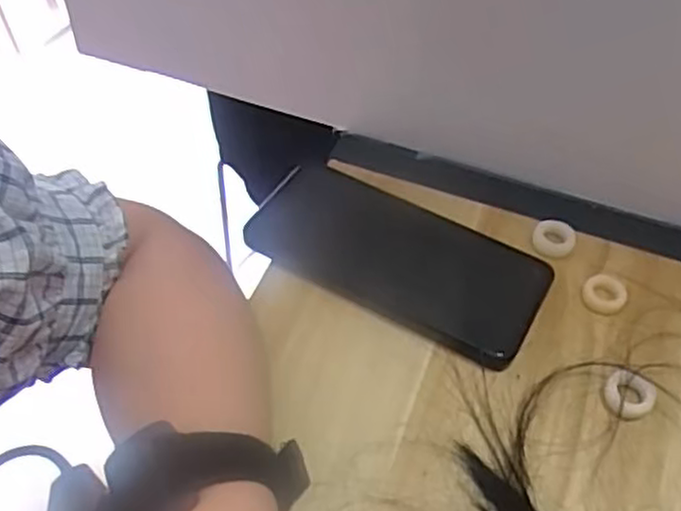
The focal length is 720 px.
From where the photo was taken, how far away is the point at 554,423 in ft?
1.127

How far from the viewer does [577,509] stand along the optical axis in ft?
1.040

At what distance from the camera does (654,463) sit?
331mm

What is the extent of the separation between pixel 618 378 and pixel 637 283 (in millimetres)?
69

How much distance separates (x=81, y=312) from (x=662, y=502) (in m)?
0.269

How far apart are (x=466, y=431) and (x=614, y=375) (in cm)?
8.1

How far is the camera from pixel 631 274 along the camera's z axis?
1.325ft

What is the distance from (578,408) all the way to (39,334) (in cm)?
24.6

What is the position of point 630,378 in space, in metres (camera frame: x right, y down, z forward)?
(0.142, 0.060, 0.355)

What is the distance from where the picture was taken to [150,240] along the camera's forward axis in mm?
350

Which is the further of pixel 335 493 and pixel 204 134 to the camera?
pixel 204 134

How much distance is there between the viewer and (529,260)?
0.399 m

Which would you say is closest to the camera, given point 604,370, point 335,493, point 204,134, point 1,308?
point 1,308

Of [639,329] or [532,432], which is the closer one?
[532,432]

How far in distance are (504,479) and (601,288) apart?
126 mm

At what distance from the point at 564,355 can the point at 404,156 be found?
168 millimetres

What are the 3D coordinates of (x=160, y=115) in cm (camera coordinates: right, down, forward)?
(-46.0, -35.6, 184.9)

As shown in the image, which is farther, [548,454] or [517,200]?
[517,200]

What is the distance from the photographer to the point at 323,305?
0.382 meters

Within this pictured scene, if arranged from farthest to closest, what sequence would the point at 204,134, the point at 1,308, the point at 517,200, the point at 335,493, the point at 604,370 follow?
1. the point at 204,134
2. the point at 517,200
3. the point at 604,370
4. the point at 335,493
5. the point at 1,308

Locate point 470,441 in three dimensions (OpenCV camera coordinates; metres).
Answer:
(0.060, 0.086, 0.335)

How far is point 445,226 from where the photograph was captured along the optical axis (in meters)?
0.416

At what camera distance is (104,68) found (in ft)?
5.966
